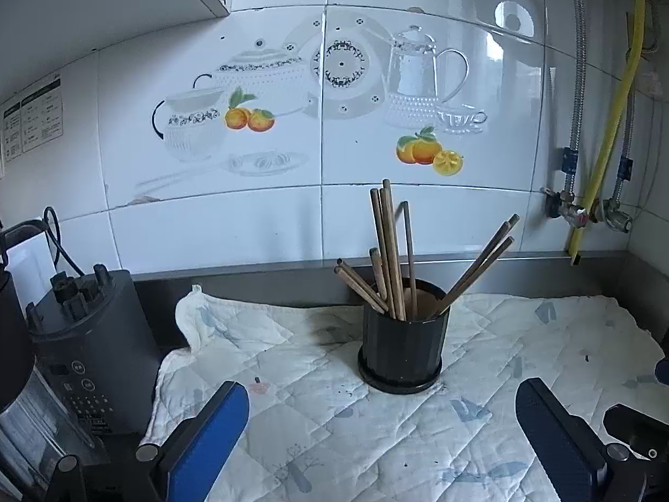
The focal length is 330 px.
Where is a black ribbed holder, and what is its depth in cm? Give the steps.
Location: (399, 355)
Endpoints: (362, 345), (440, 353)
Span in the image = √((440 - 362)² + (353 - 345)²) = 78 px
Real span ≈ 9.6 cm
Distance from the camera = focal length · real span / span in the image = 330 · 9.6 / 78 = 40.6 cm
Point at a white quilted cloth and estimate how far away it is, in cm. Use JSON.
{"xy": [351, 495], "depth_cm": 26.9}
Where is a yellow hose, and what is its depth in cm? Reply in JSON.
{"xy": [619, 98], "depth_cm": 35.1}
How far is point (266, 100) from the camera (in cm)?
34.4
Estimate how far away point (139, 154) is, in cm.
32.9
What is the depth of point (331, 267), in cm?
44.8
